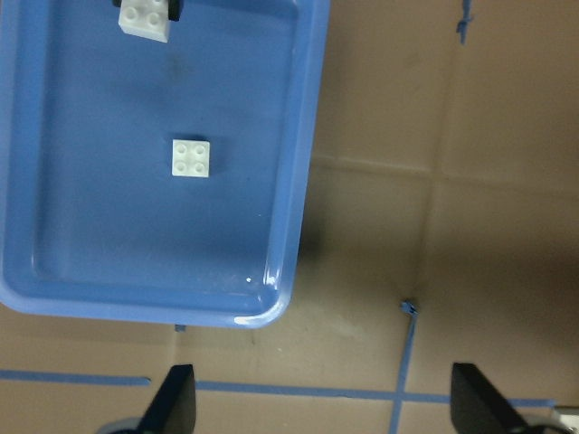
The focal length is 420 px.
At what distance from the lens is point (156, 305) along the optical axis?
0.377m

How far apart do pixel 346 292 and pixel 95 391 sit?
0.265m

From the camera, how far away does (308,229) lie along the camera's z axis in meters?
0.417

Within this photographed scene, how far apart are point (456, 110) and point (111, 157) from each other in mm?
337

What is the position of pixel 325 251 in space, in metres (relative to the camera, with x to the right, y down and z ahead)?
(0.034, 0.033, 0.422)

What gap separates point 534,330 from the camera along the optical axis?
0.464 metres

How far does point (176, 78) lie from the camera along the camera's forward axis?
38.3 cm

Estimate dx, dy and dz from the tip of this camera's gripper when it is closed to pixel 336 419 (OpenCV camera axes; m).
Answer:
(0.035, 0.157, 0.286)

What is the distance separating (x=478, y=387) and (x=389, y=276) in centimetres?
31.1

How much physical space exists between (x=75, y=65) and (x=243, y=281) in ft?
0.815

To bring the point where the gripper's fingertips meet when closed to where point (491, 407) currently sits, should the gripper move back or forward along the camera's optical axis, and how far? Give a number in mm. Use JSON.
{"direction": "back", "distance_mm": 45}

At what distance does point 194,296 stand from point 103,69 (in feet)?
0.728

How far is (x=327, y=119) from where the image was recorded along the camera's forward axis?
406mm

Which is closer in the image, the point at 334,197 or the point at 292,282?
the point at 292,282

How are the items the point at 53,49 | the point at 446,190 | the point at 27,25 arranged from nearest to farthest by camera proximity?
the point at 27,25 < the point at 53,49 < the point at 446,190

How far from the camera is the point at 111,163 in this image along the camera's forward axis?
0.384 meters

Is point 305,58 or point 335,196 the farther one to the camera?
point 335,196

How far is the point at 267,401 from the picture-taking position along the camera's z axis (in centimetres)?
43.3

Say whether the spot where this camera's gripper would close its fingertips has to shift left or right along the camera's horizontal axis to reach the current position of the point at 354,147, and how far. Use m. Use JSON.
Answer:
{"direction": "right", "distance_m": 0.049}

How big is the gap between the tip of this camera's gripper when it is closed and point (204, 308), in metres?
0.242

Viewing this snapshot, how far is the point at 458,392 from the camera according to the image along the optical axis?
0.453 ft

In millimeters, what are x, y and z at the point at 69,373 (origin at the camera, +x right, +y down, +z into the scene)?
(-214, 150, 403)

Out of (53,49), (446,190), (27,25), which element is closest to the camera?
(27,25)

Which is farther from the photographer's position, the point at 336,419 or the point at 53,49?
the point at 336,419

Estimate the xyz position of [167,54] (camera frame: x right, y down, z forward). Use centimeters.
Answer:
(-11.2, -14.9, 37.9)

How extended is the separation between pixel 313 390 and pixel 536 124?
0.361 meters

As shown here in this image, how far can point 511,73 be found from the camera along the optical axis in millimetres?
425
